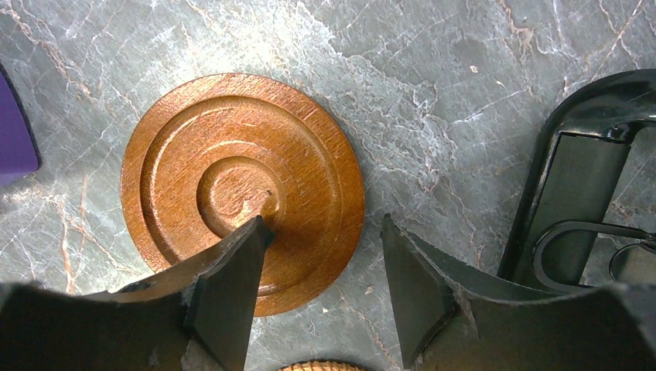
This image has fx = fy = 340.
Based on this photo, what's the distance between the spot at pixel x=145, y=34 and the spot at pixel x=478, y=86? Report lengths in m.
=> I get 0.145 m.
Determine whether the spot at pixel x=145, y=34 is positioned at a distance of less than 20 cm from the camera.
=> yes
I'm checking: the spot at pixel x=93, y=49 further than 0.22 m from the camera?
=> no
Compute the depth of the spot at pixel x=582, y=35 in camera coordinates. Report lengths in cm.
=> The depth is 13.1 cm.
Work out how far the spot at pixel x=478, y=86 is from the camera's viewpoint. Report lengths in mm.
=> 138 mm, roughly.
